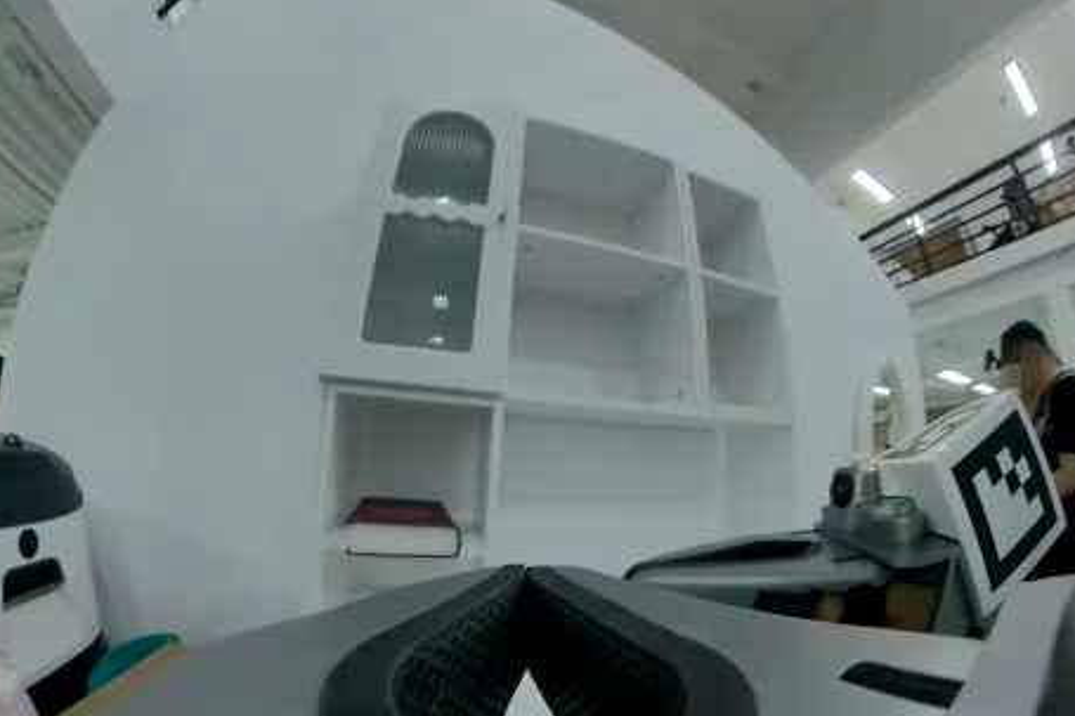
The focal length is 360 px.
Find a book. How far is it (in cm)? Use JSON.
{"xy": [379, 528], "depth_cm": 46.1}
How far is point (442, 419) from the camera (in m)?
0.78
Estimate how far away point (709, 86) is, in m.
2.94
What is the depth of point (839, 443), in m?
1.09
